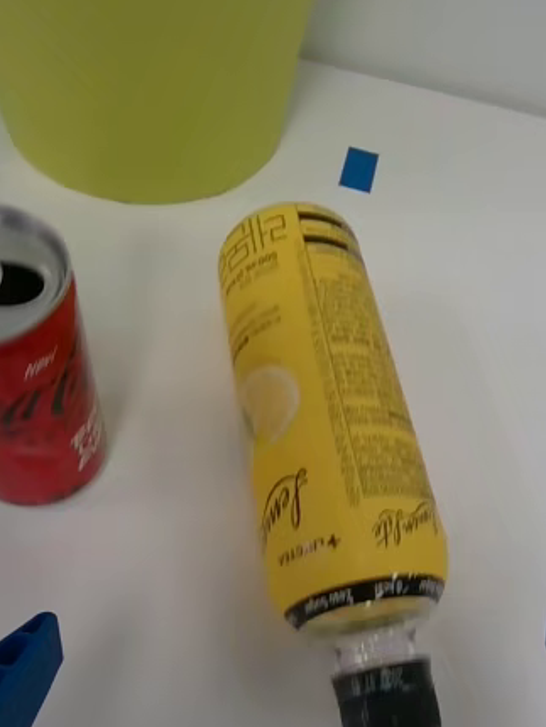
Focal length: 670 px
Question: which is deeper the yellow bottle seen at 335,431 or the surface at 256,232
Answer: the surface at 256,232

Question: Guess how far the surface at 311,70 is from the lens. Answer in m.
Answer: approx. 0.456 metres

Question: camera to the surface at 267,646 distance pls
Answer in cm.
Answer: approx. 23.3 centimetres

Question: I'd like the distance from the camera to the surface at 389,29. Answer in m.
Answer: approx. 0.438 metres

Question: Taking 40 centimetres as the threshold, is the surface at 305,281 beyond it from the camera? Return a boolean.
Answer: false

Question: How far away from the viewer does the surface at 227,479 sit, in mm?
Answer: approx. 272 millimetres

